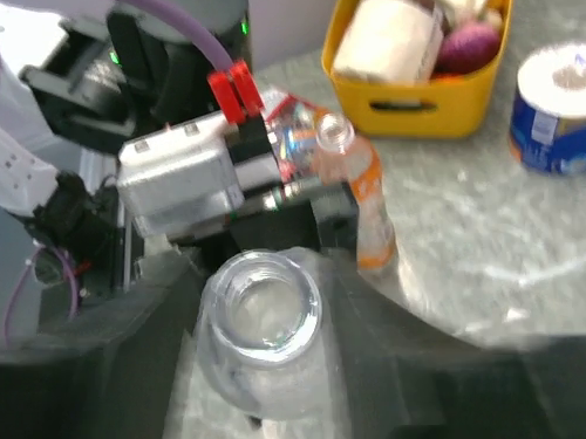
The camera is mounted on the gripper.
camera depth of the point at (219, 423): 49.5 cm.
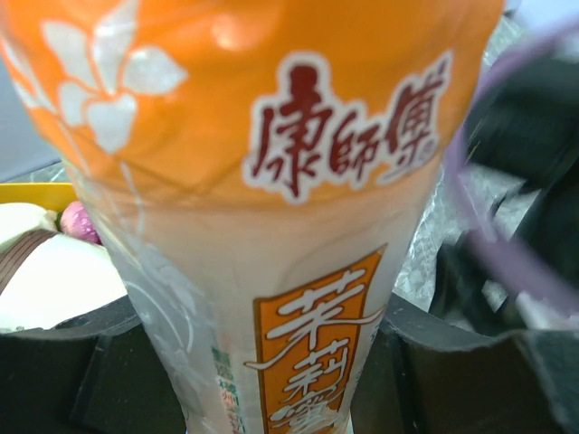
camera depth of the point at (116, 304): 8.9 cm.
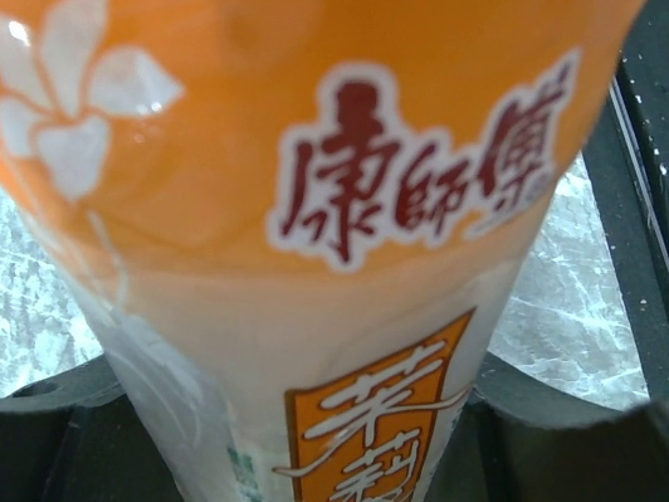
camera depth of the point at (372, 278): 5.1 cm.
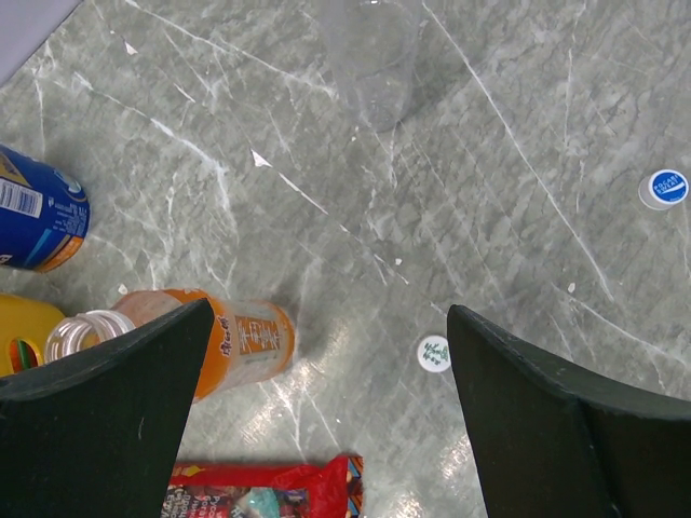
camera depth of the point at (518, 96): 37.5 cm.
